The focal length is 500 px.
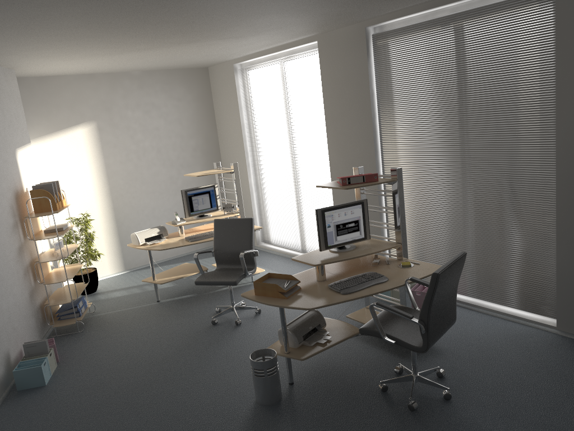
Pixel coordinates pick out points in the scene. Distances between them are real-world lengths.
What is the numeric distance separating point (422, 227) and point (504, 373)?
1909 mm

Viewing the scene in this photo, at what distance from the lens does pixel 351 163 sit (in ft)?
19.6

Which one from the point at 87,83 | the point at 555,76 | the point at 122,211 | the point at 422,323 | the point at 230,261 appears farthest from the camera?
the point at 122,211

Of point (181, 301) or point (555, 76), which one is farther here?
point (181, 301)

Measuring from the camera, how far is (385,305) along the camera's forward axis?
11.3ft

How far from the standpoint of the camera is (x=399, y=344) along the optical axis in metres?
3.48

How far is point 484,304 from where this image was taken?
4.96m

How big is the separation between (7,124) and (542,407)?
18.6 feet

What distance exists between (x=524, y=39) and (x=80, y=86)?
574 centimetres

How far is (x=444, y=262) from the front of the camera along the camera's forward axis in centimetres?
527

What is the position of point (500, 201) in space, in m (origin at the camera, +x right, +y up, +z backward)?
(1.97, 0.13, -4.59)

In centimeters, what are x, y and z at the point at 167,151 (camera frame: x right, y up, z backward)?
(-190, 102, -795)

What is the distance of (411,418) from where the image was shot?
3.43 meters

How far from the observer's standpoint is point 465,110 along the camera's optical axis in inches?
184

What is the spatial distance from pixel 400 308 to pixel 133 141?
5.25 meters

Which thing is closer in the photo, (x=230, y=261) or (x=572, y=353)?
(x=572, y=353)

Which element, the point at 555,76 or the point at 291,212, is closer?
the point at 555,76

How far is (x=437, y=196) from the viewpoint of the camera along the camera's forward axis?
5.15 meters

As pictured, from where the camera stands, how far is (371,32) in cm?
541

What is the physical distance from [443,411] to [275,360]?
49.0 inches

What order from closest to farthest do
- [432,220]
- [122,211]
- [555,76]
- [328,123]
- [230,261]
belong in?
[555,76], [432,220], [230,261], [328,123], [122,211]

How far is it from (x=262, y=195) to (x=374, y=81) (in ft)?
9.74

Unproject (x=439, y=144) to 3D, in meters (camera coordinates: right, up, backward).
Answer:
(1.53, 0.71, -4.99)
